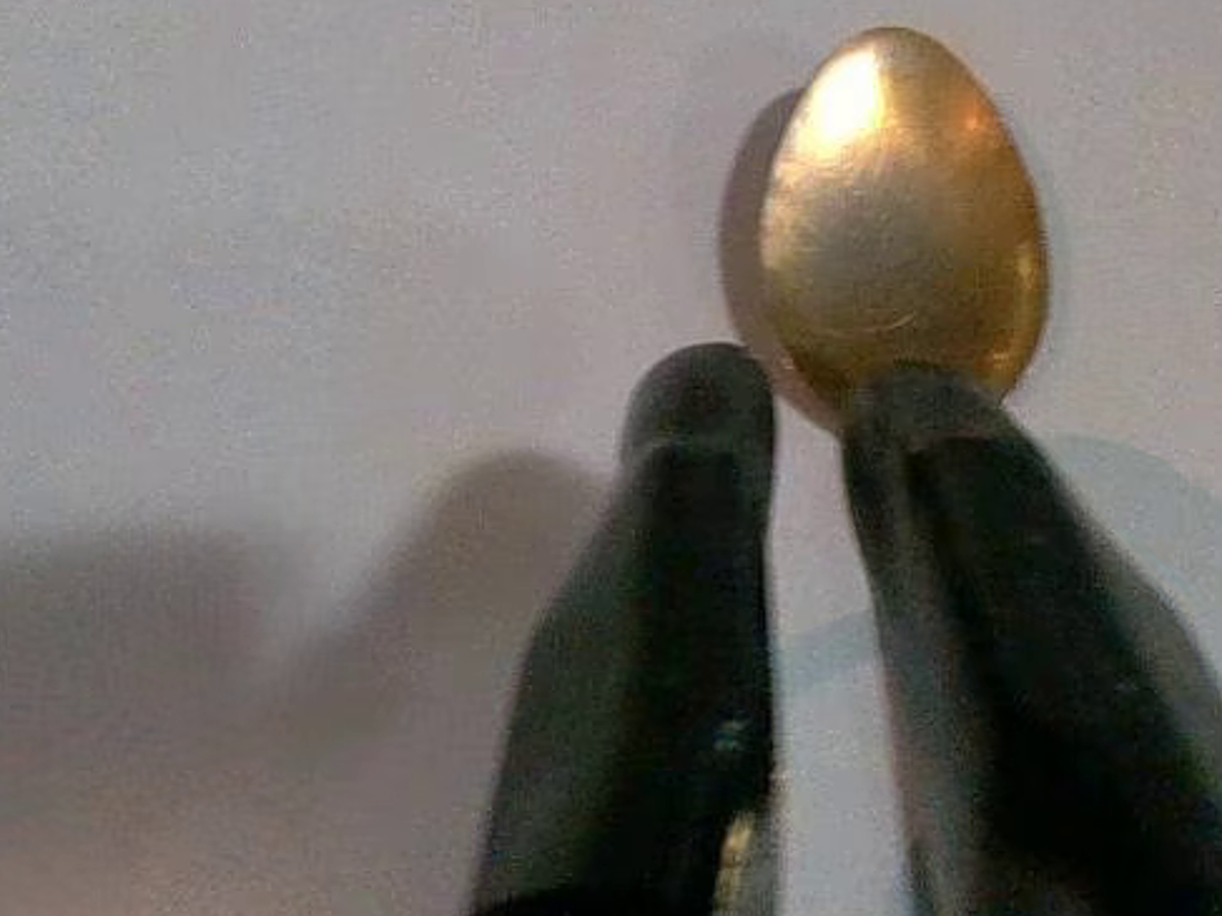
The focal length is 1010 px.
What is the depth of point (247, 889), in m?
0.106
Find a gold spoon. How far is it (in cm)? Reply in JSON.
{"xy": [902, 239], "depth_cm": 13.3}
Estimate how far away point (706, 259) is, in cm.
14.0
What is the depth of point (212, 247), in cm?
14.7
